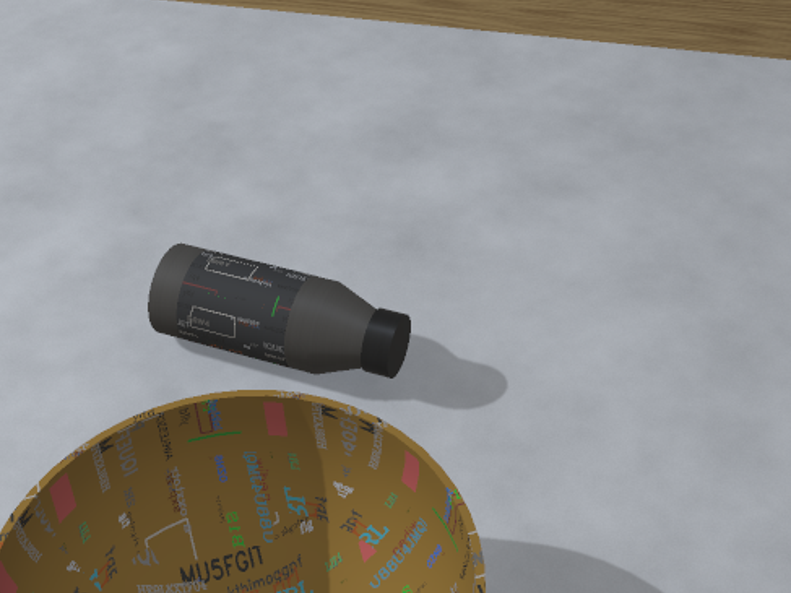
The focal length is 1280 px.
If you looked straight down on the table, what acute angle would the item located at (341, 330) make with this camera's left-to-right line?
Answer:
21°
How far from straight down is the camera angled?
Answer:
46°
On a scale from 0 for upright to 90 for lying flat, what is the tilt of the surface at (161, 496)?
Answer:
26°
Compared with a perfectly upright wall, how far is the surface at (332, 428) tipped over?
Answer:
7°
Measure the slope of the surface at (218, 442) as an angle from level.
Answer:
74°
